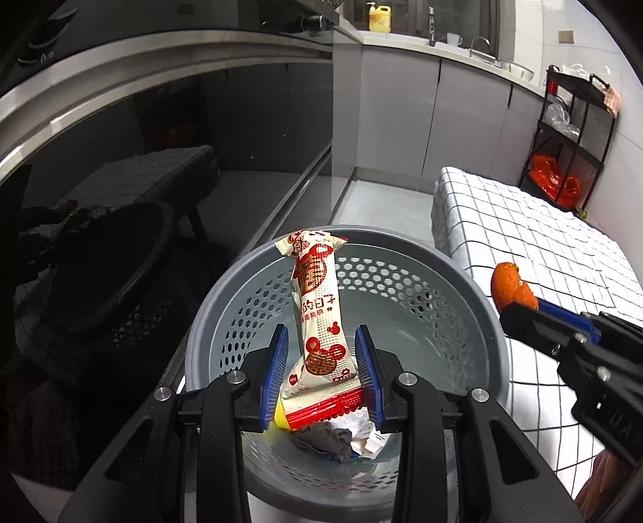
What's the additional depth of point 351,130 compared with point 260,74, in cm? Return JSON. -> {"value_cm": 65.3}
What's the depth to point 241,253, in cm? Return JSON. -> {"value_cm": 34.7}
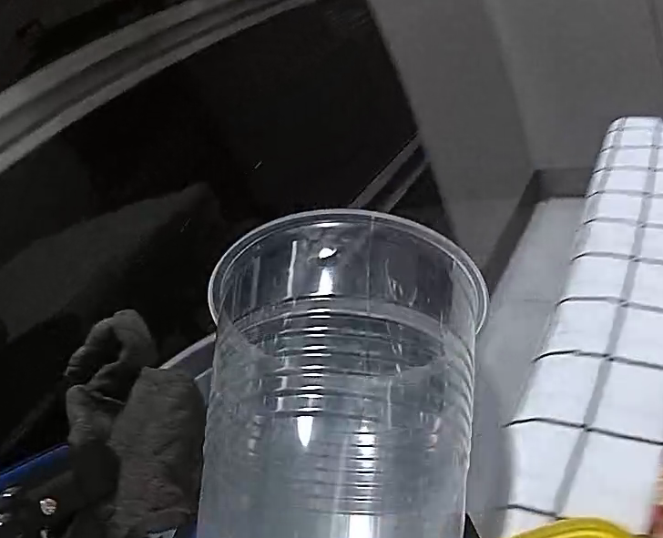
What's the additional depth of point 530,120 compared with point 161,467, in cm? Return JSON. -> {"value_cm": 103.1}
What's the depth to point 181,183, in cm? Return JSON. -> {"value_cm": 47.5}
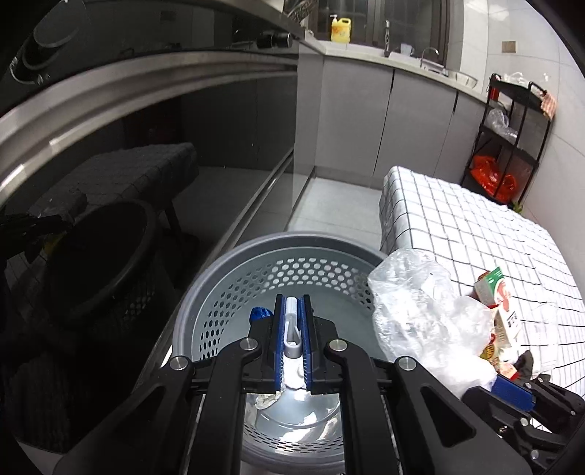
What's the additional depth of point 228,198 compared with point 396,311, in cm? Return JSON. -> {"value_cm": 24.3}
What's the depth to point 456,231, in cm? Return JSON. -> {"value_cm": 34.0}
